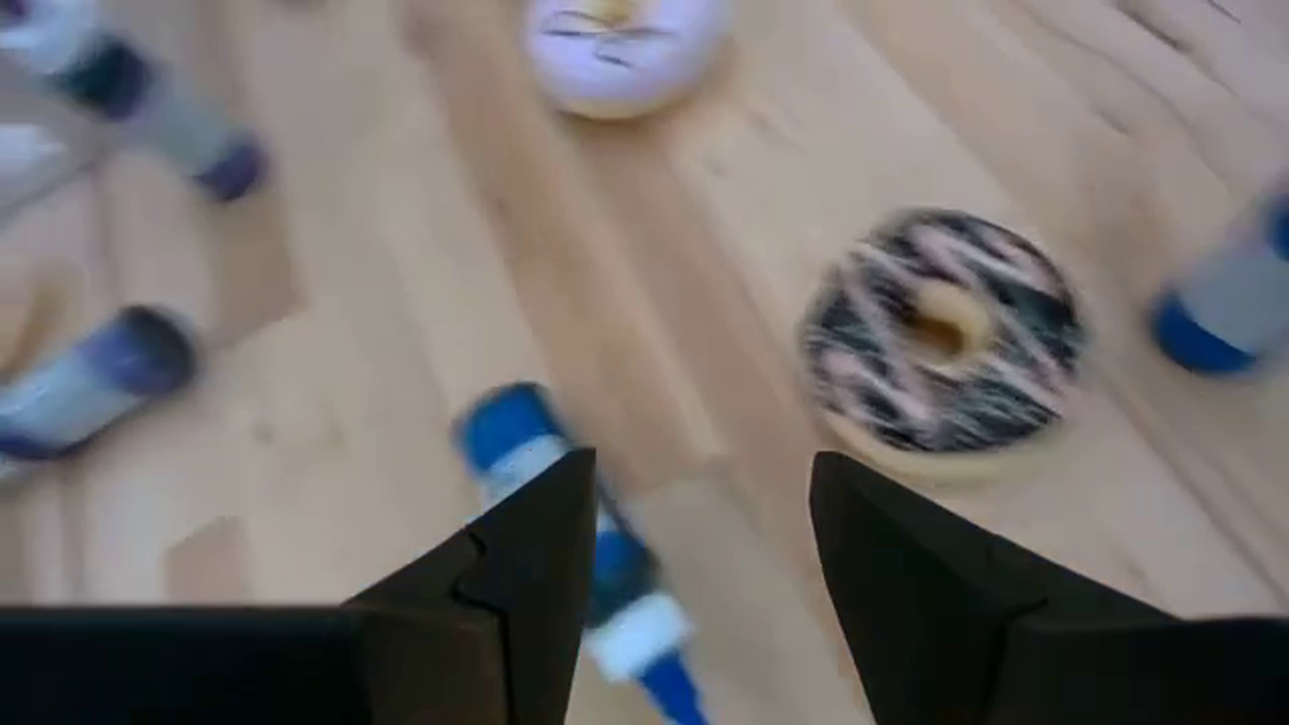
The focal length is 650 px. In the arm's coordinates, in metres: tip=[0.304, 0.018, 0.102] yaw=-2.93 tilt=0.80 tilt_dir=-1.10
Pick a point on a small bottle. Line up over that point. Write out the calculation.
Small bottle: pixel (55, 39)
Going straight down, the gripper lands at: (766, 559)
Gap right in the picture ≈ -0.239 m
Gap up in the picture ≈ 0.180 m
Picture right, in the arm's axes = (cos(yaw), sin(yaw)) = (cos(-2.93), sin(-2.93)) = (-0.978, -0.210)
Picture up, in the arm's axes = (-sin(yaw), cos(yaw)) = (0.210, -0.978)
Move = gap right * picture right + gap up * picture up = -0.239 * (-0.978, -0.210) + 0.180 * (0.210, -0.978) = (0.272, -0.126) m
New position = tip + move = (0.304, 0.018) + (0.272, -0.126) = (0.576, -0.108) m
Length of the move = sqrt(0.272^2 + (-0.126)^2) = 0.300 m
Lined up before the move (within 0.02 m)? 0.300 >= 0.02, so no
